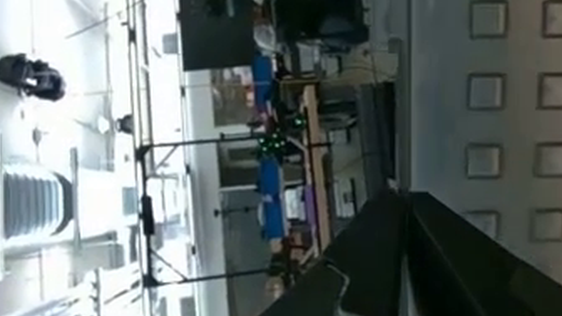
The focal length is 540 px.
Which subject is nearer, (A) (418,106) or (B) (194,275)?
(A) (418,106)

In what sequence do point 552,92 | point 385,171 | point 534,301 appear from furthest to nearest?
point 385,171, point 552,92, point 534,301

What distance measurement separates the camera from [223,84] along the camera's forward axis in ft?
14.698

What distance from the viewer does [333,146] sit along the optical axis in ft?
11.461

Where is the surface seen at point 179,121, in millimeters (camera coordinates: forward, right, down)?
(4521, -803, -305)

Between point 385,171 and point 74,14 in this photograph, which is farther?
point 74,14

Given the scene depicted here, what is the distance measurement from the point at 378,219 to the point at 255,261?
4.481m

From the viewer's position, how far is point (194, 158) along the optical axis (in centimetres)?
452.4

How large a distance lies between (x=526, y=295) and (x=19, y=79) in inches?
165.00

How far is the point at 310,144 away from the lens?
315.8 cm

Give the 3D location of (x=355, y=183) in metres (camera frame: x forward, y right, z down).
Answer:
(3.244, 0.452, 0.148)

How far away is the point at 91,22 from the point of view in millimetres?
4386

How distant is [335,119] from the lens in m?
3.383

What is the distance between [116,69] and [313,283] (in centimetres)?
472.7

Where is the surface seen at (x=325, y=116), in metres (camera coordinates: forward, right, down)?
(3.396, 0.285, -0.265)

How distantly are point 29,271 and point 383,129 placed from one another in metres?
2.572

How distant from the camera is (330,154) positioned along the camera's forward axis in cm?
350.4

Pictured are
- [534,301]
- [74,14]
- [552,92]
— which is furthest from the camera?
[74,14]

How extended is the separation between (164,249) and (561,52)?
4599mm

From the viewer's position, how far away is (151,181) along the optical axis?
178.85 inches

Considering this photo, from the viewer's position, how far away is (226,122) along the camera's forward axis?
450.3 cm

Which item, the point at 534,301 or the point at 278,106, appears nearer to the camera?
the point at 534,301

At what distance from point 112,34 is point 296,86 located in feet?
6.313
